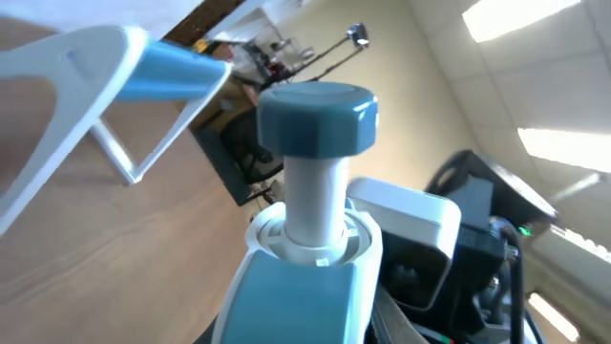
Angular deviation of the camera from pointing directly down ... 81°
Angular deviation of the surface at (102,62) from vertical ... 0°
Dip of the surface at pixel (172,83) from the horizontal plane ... 78°
